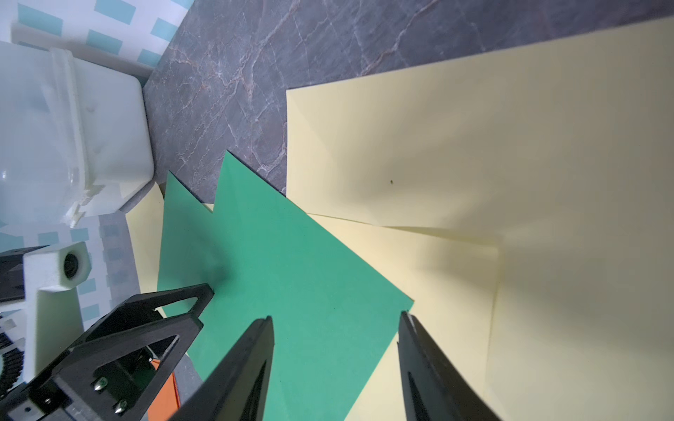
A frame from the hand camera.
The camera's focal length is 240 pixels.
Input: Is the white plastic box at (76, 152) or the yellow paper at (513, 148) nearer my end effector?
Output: yellow paper
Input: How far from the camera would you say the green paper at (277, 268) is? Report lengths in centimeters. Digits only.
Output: 18.7
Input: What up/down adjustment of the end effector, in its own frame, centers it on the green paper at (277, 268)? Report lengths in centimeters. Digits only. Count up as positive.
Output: -3.8
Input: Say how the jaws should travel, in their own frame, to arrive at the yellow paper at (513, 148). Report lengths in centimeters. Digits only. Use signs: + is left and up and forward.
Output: (-7.2, 6.4, 3.2)
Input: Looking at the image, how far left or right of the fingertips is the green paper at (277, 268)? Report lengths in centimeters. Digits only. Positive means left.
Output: 4.4
